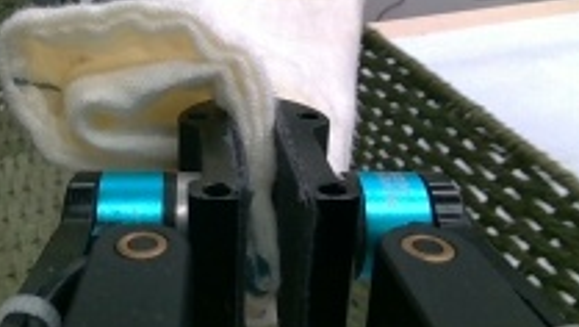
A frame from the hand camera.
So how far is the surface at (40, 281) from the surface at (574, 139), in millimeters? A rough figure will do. Roughly 491 mm
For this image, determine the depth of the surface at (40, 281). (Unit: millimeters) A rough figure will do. Roughly 68 mm
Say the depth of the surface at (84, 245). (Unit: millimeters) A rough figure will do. Roughly 75 mm
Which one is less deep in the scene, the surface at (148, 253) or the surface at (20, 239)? The surface at (148, 253)
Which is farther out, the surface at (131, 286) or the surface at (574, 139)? The surface at (574, 139)
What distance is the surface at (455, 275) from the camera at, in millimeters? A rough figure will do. Roughly 69 mm
